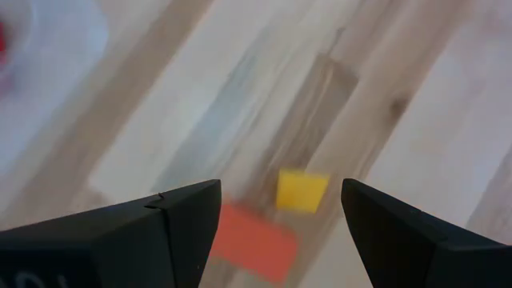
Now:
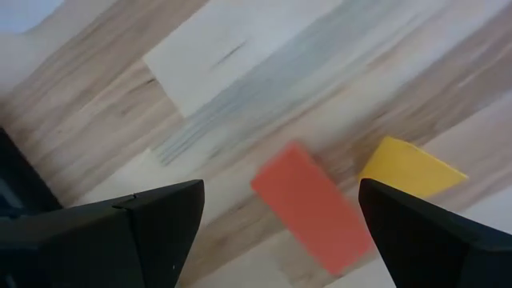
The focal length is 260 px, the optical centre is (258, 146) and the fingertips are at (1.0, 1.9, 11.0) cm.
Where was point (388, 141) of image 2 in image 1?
[283, 171]
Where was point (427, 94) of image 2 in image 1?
[293, 133]
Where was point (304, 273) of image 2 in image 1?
out of view
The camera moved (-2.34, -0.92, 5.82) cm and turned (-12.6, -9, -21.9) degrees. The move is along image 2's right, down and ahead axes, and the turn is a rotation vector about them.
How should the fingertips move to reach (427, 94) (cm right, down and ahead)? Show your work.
Same point in image 1: (293, 133)
Lens distortion: small
Without the rotation = (293, 133) rotated by (12.6, 9, 21.9) degrees = (351, 97)
Parallax in x = 351 - 427 = -76 px
Pixels from centre = 351 - 258 = 93 px
Depth = (focal length * move right - pixels from centre * move ahead) / parallax = (260 * (-2.34) - 93 * 5.82) / (-76) = (-608.4 - 541.26) / (-76) = -1149.66 / (-76) = 15.1 cm
Right of the camera = (x - centre x) * depth / focal length = (427 - 258) * 15.1 / 260 = 9.8 cm
Down from the camera = (y - centre y) * depth / focal length = (94 - 146) * 15.1 / 260 = -3.0 cm
Offset = (right, down, depth) - fingertips = (9.8, -3.0, 15.1) - (1.0, 1.9, 11.0) = (8.8, -4.9, 4.1) cm
Would the fingertips close on that exact spot? no
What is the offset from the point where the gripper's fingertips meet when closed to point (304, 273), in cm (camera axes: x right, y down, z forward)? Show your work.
Same point in image 1: out of view, so can't triangulate
Depth by eye: about 17.0 cm
Right of the camera = (x - centre x) * depth / focal length = (304 - 258) * 17.0 / 260 = 3.0 cm
Down from the camera = (y - centre y) * depth / focal length = (273 - 146) * 17.0 / 260 = 8.3 cm
Offset = (right, down, depth) - fingertips = (3.0, 8.3, 17.0) - (1.0, 1.9, 11.0) = (2.0, 6.4, 6.0) cm
Would the fingertips close on that exact spot? no
